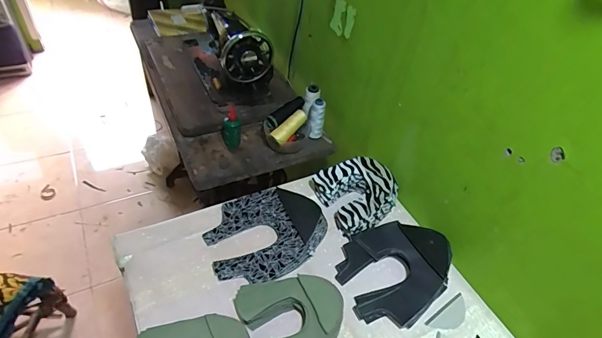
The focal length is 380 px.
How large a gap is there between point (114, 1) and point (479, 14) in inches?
97.85

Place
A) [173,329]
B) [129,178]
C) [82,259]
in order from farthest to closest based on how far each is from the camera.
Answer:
[129,178]
[82,259]
[173,329]

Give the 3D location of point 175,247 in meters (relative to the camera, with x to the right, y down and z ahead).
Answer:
(-0.250, 0.157, 0.757)

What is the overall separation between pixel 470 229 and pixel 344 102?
0.45m

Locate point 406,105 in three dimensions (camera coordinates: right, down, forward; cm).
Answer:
(22.3, -13.4, 79.9)

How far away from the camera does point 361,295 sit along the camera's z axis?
28.24 inches

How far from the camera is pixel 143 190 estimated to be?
1752 mm

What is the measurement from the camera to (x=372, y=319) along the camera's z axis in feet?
2.26

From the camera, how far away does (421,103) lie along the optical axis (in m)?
0.76

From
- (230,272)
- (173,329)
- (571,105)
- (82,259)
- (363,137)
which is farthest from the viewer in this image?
(82,259)

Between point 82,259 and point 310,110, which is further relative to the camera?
point 82,259

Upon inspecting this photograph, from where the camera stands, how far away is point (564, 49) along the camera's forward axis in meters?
0.49

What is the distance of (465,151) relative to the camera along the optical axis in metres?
0.69

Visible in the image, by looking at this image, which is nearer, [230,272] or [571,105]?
[571,105]

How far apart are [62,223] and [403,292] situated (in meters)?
1.46

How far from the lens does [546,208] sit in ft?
1.89

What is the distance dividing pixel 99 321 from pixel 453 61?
4.466ft

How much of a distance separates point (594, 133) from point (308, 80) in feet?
2.47

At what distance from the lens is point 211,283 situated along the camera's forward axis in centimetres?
71.1

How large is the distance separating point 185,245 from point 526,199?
0.62 m

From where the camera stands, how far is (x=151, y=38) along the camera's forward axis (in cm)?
128.2

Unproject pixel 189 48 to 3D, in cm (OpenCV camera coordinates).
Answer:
(-34.9, -37.8, 119.0)

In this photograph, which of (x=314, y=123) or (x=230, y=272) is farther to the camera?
(x=314, y=123)
